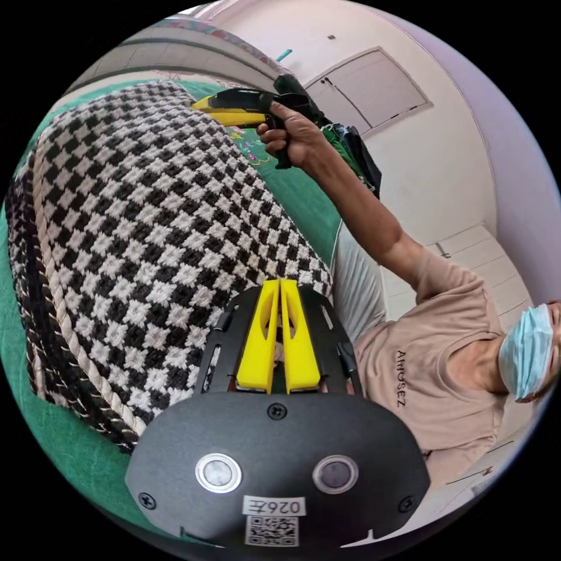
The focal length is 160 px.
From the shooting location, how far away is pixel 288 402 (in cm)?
4.8

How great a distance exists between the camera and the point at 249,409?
46mm

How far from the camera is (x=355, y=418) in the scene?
0.042 m

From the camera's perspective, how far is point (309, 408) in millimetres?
46

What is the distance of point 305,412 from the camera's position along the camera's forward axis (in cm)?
4.5

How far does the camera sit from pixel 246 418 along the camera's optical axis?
0.043 m

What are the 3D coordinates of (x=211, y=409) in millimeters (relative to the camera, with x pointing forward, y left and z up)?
(44, 25, -43)

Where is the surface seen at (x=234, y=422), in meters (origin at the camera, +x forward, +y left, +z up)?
(0.042, 0.016, -0.045)

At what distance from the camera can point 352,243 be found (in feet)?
1.509

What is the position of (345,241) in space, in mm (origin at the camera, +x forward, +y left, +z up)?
(464, -186, 135)

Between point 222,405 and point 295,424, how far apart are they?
2.6cm

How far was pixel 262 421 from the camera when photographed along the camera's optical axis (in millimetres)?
43

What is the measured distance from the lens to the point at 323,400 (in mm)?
48
